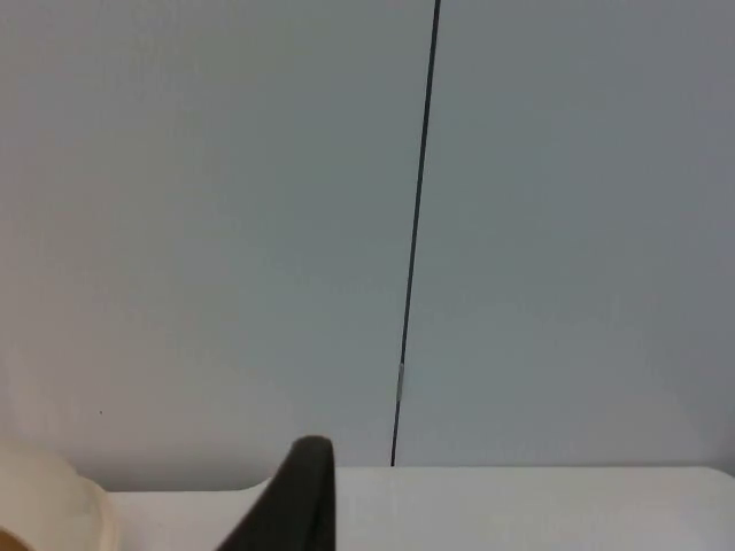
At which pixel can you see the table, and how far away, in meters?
(517,505), 0.732 meters

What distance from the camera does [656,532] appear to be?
71.2 cm

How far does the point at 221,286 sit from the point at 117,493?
26.8 cm

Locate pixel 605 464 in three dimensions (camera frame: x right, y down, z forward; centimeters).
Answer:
(26.6, 18.8, 78.3)

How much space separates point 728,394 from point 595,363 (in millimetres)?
157

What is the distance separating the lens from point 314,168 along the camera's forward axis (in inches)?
21.92

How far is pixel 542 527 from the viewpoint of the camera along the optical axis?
0.709m

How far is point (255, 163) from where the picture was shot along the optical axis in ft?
1.812

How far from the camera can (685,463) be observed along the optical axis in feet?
2.592

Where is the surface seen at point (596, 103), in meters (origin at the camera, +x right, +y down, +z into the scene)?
(0.176, -0.147, 0.541)

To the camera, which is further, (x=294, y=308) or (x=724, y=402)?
(x=724, y=402)

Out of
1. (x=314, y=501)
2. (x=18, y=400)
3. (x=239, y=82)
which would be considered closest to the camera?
(x=314, y=501)

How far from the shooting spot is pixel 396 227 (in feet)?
1.943

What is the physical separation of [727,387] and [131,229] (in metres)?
0.602

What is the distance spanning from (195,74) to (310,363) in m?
0.287

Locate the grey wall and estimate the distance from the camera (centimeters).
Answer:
[229,229], 58.4 centimeters

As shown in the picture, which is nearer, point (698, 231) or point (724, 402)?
point (698, 231)

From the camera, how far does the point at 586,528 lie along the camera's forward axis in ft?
2.335

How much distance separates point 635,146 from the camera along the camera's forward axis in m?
0.564
